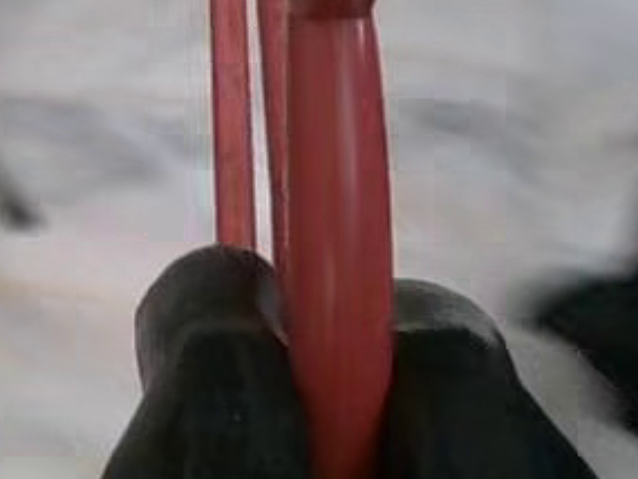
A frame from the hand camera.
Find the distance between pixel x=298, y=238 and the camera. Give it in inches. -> 3
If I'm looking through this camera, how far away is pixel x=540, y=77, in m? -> 0.93
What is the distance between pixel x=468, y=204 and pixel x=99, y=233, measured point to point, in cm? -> 35
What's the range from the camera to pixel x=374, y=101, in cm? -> 7
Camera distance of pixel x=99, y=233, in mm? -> 840
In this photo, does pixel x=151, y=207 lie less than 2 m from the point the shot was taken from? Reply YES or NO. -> YES
